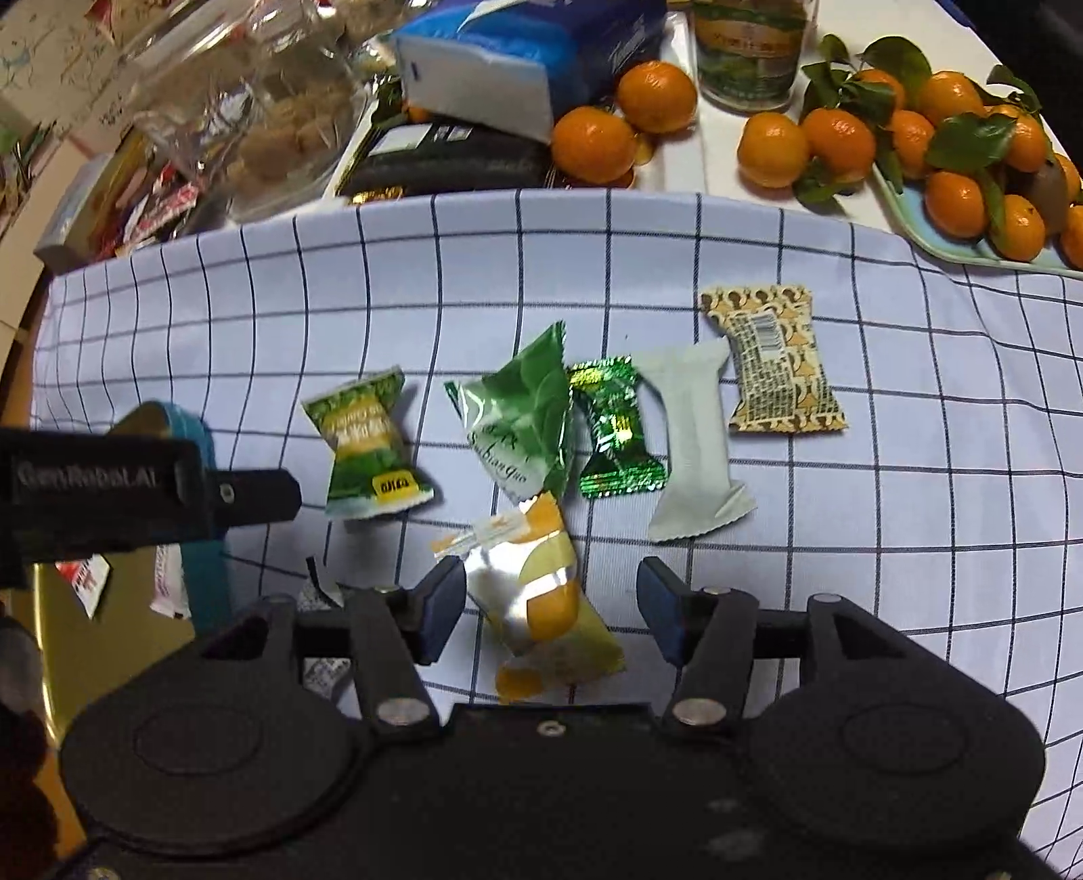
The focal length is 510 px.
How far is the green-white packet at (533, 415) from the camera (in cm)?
19.4
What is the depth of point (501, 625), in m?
0.184
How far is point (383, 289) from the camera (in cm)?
24.3
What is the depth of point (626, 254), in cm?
22.1
